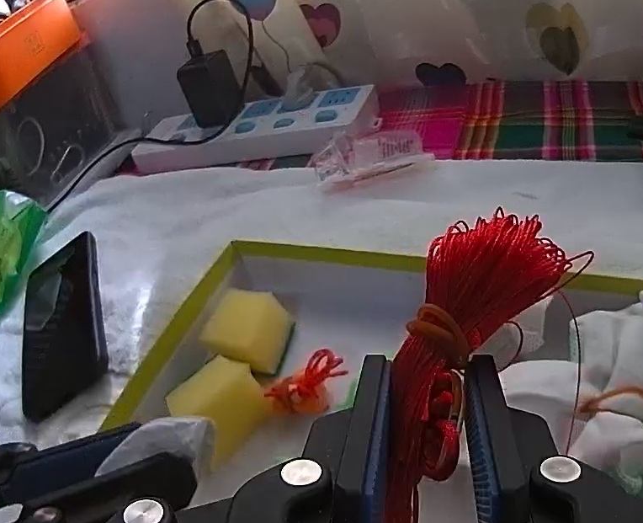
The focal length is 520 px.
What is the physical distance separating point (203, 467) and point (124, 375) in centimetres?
16.8

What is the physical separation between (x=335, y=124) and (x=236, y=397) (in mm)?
263

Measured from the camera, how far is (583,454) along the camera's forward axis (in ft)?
0.39

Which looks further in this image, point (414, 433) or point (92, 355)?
point (92, 355)

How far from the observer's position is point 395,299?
251mm

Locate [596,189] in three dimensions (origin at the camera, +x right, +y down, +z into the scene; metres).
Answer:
(0.171, -0.045, 0.291)

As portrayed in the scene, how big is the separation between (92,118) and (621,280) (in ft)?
2.09

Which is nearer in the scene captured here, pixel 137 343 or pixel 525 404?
pixel 525 404

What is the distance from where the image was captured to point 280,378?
9.71 inches

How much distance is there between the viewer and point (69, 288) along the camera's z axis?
1.162 feet

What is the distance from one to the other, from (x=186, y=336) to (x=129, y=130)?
19.25 inches

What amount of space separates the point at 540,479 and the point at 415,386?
0.142ft

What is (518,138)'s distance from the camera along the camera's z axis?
0.37 meters

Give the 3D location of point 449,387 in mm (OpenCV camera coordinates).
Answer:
(29, 29, 114)

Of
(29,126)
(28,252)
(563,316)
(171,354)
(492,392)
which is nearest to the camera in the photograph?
(492,392)

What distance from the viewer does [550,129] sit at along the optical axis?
363 mm

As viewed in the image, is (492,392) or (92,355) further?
(92,355)

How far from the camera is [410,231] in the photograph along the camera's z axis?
29.9 centimetres

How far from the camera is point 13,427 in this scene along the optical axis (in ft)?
0.95

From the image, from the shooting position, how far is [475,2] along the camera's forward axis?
0.39 meters

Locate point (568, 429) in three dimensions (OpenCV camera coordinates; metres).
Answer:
(0.083, 0.059, 0.158)

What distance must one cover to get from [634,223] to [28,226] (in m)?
0.47

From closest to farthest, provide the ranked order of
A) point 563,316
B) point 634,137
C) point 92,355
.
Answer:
point 563,316
point 92,355
point 634,137
